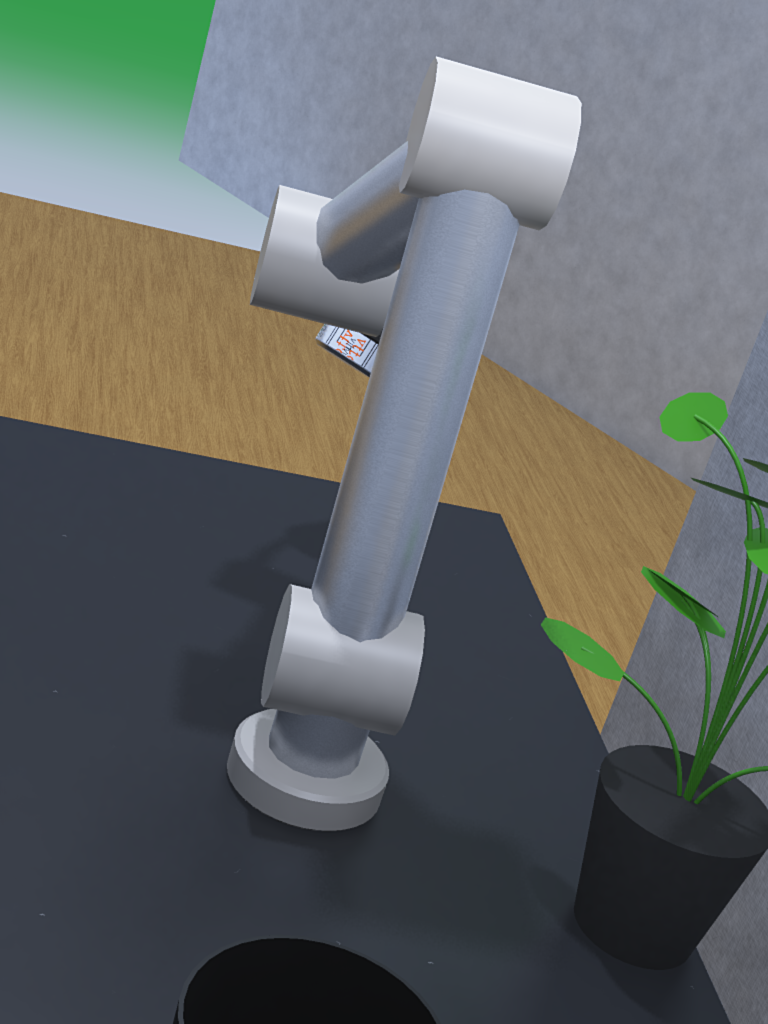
Relative to the camera, the surface at (283, 845) sits at a depth of 1.3 m.
The camera depth at the surface at (387, 340) is 1.3 m.
The distance separating the surface at (402, 370) and the surface at (757, 531) is roughly 0.3 m.
